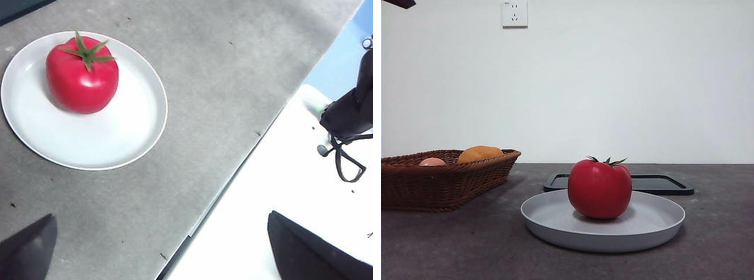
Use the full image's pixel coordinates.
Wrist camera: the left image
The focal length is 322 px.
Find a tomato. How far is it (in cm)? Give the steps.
Pixel: (83, 75)
Edges: (64, 43), (102, 108)
Span in pixels = √((102 - 64)² + (108 - 43)²) = 75 px
True span ≈ 7.7 cm
Distance from the camera = focal length · true span / span in pixels = 322 · 7.7 / 75 = 33.1 cm
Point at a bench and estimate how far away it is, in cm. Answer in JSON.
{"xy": [215, 79], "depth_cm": 47.7}
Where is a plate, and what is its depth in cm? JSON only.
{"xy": [109, 140], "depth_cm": 37.6}
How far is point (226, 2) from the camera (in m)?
0.56
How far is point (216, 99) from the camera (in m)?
0.46
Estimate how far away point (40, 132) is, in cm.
35.2
